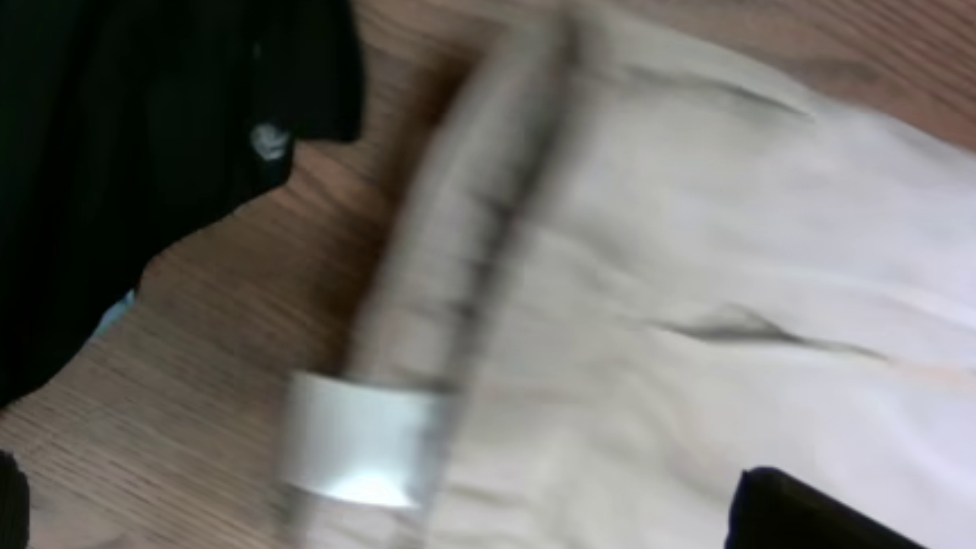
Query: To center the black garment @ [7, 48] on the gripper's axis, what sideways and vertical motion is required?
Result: The gripper should go 11.5 centimeters left and 2.4 centimeters up.
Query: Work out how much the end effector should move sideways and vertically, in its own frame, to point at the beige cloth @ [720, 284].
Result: To center the beige cloth @ [720, 284] on the tool axis, the gripper moves 12.5 centimeters right and 6.4 centimeters down.
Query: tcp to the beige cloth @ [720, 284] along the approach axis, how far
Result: Around 16.5 centimeters forward.
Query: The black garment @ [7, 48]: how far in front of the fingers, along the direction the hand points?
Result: Approximately 15.7 centimeters.
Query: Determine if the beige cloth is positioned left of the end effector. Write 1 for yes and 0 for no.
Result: 0
